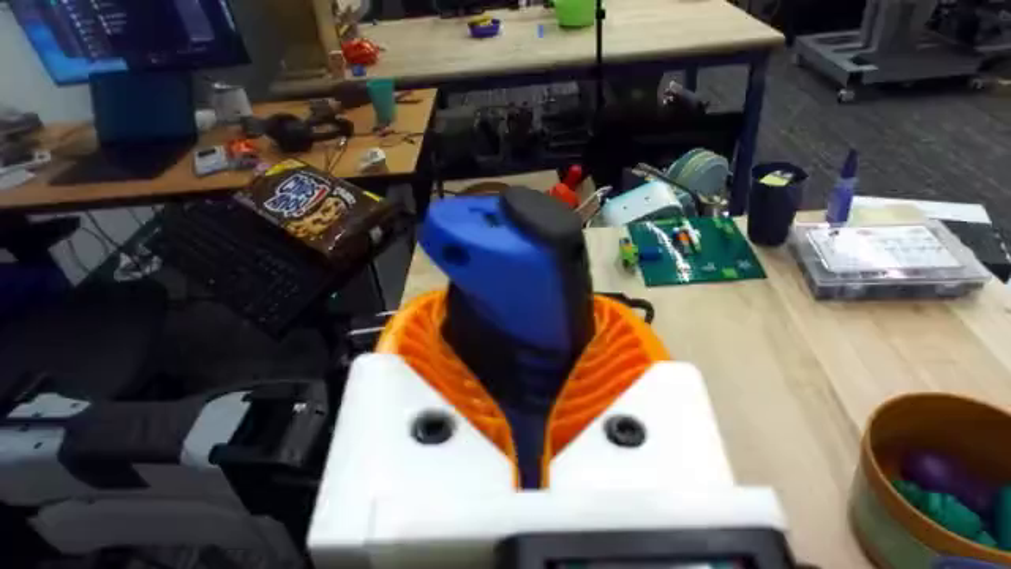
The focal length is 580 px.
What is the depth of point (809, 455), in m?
0.557
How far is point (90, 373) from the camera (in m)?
1.394
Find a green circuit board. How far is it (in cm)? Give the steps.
Position in the image: (717, 261)
Endpoints: (640, 254), (749, 246)
Size in pixels = √((749 − 640)² + (254 − 246)²) = 109 px
True size ≈ 15.9 cm
Distance from the camera = focal length × true size ÷ size in pixels = 580 × 15.9 ÷ 109 = 84.6 cm
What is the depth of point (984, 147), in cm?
283.3
